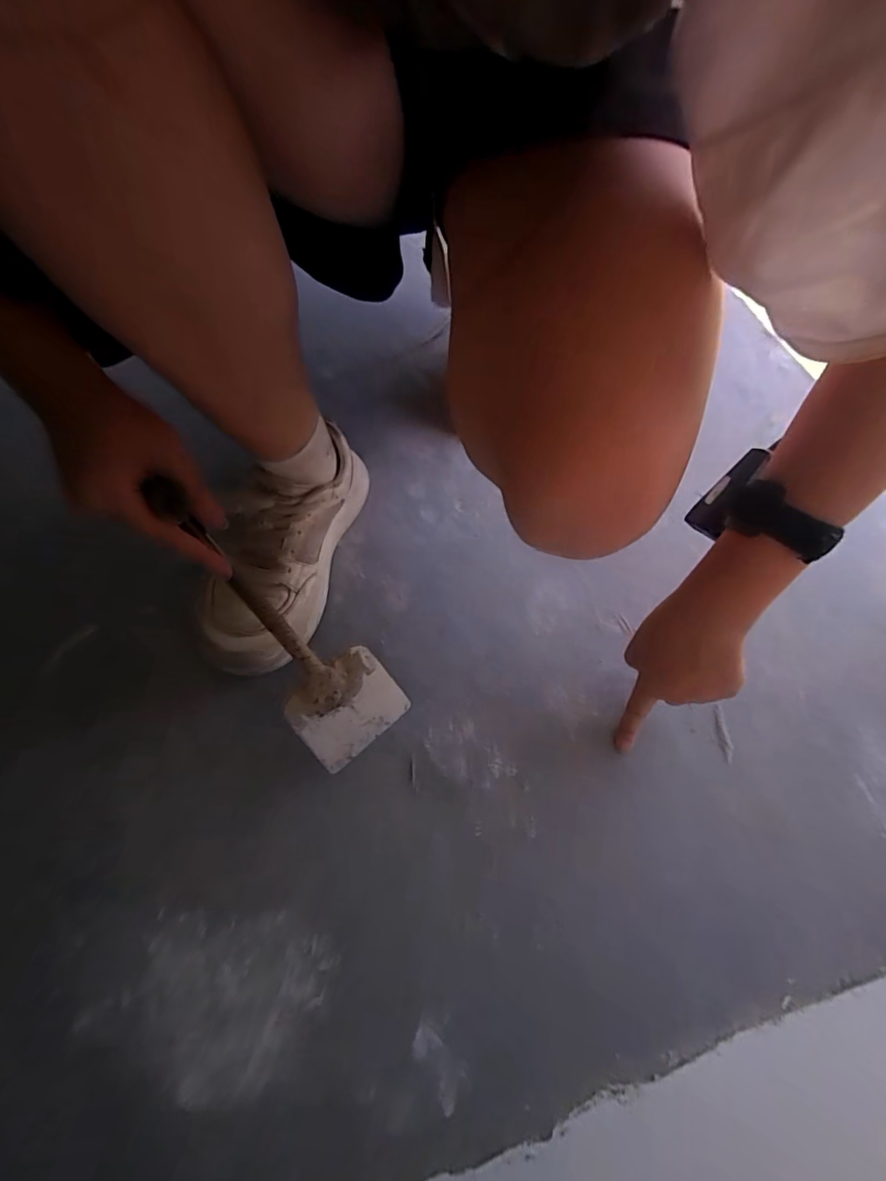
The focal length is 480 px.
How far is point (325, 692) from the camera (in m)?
0.355
